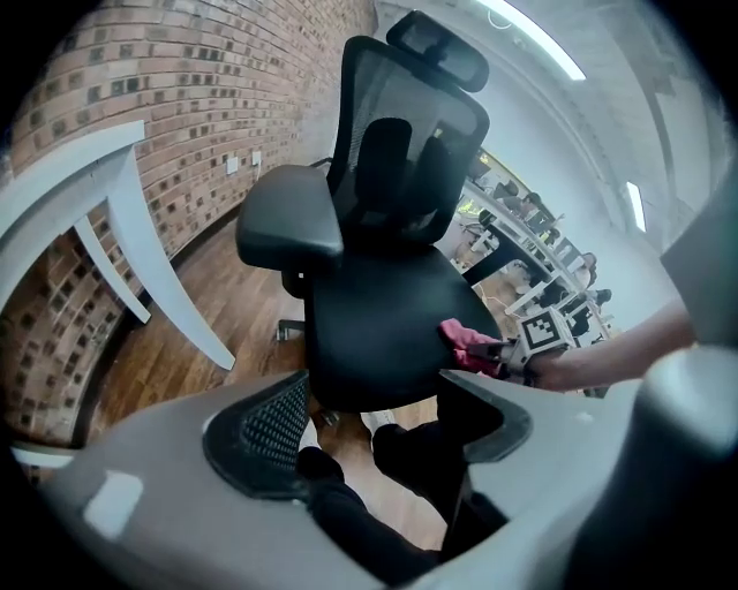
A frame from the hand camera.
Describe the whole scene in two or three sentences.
A black office chair with a mesh back, headrest and padded armrest stands on a wood floor beside a brick wall, with part of a white table on the left. An arm reaches in from the right with a device bearing a black-and-white square marker, and a pink cloth is held against the chair's seat. In the background, people sit at desks in an office with bright ceiling lights.
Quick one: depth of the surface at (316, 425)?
Approximately 530 millimeters.
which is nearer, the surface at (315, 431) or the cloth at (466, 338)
The cloth at (466, 338).
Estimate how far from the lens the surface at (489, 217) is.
Approximately 2108 millimeters.
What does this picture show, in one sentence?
It shows a fisheye view of a pink cloth being held to the seat of a black office chair in a brick-walled office, using a gripper-like device on a person's arm.
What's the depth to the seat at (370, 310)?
Approximately 326 millimeters.
